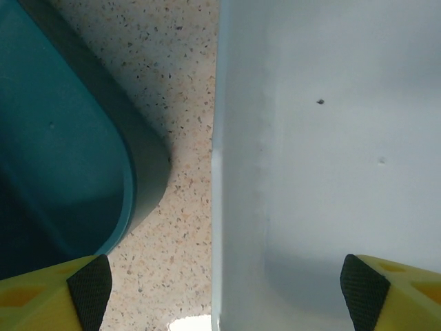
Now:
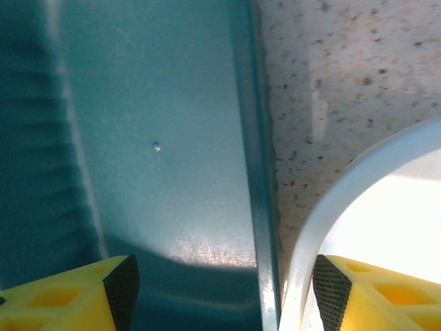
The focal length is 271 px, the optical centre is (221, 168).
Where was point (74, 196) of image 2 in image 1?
out of view
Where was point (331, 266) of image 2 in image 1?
on the gripper
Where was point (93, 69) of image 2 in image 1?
out of view
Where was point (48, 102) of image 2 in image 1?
out of view
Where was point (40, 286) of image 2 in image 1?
on the gripper
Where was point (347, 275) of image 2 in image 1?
on the gripper
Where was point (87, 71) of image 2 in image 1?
out of view
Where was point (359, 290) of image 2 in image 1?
on the gripper
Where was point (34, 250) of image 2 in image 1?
out of view
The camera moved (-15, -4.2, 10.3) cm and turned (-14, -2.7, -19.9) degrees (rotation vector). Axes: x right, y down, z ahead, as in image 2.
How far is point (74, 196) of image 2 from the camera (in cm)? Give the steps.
Match in image 1: out of view, so can't triangulate
Estimated depth ≈ 19.7 cm
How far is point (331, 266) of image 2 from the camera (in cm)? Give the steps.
Match in image 1: it moves with the camera, so can't triangulate
Estimated depth ≈ 8.0 cm
